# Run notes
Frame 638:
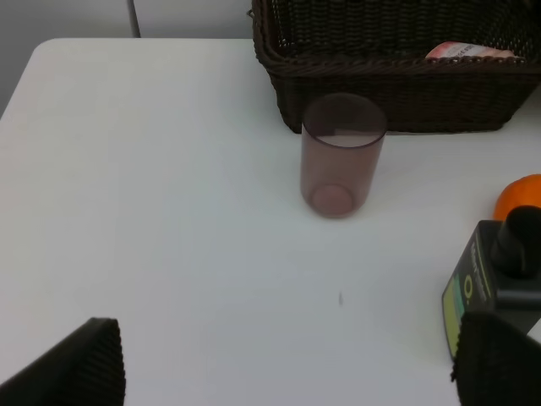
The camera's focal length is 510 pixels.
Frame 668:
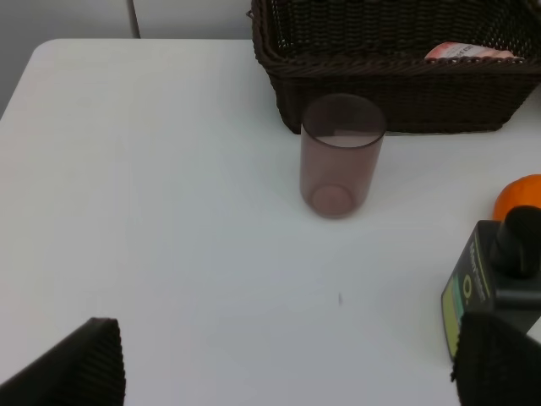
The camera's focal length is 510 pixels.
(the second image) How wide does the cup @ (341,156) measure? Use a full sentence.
The true width of the cup @ (341,156) is 6.2 cm.
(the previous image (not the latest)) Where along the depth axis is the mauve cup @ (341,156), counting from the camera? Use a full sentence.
The mauve cup @ (341,156) appears at a camera distance of 39.9 cm.
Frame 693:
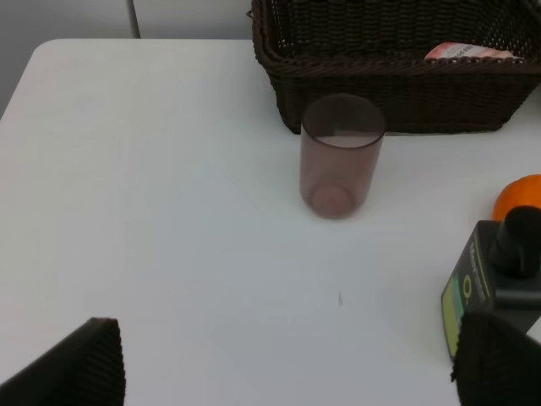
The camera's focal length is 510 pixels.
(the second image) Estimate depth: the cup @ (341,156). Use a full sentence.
The range from the camera to the cup @ (341,156) is 40.0 cm.
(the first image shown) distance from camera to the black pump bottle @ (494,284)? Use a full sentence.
The camera sees the black pump bottle @ (494,284) at a depth of 30.6 cm.
